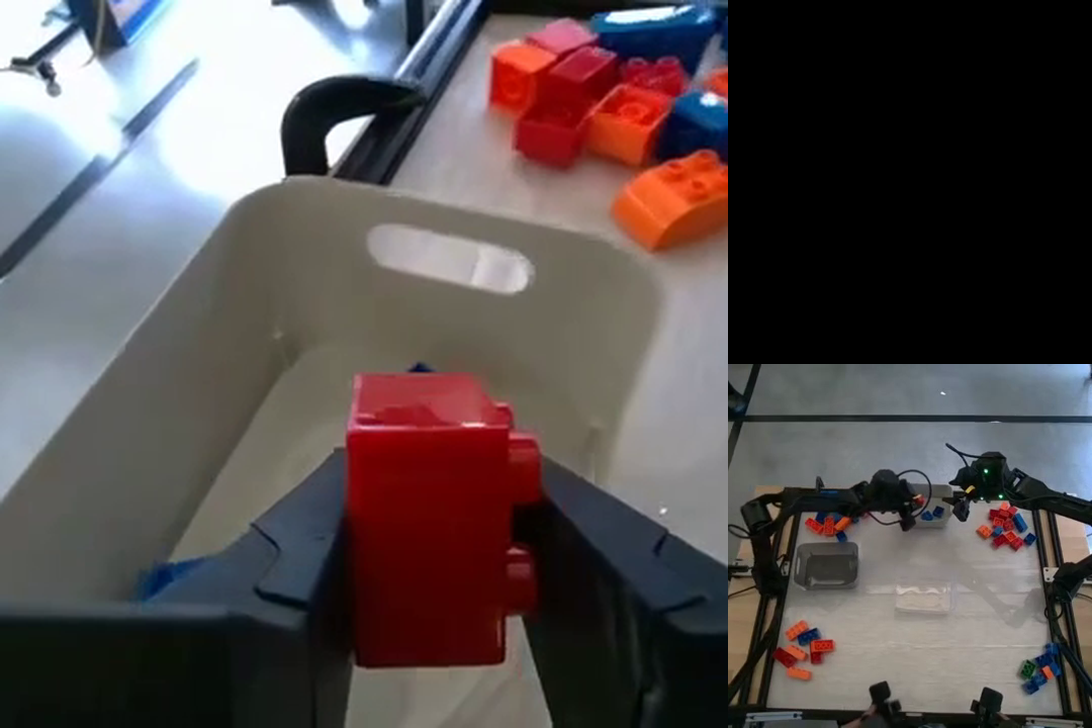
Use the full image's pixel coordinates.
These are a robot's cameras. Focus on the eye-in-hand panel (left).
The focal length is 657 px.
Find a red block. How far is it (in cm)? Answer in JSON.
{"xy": [431, 514], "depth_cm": 8.1}
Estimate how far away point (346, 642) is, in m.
0.083
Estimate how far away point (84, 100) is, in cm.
217.7
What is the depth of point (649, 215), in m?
0.289
